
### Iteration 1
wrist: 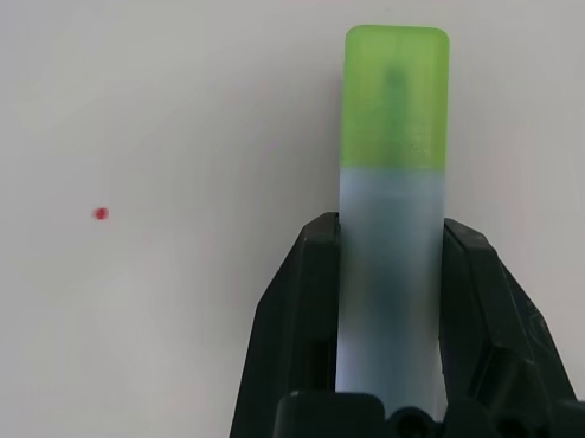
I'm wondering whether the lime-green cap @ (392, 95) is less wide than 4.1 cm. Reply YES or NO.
YES


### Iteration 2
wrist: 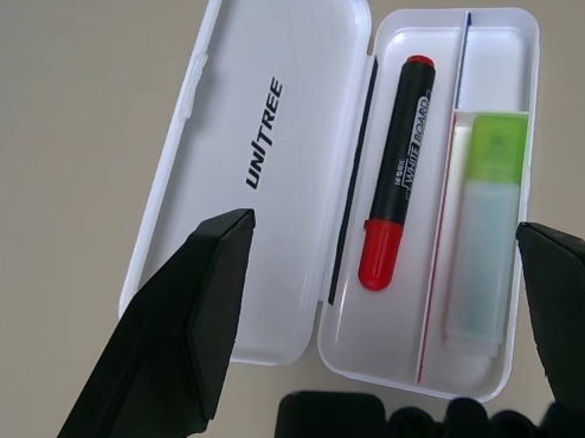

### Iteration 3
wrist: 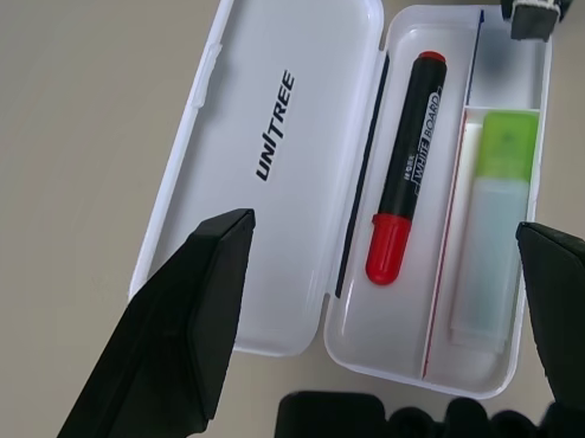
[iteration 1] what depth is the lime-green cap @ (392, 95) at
about 10.7 cm

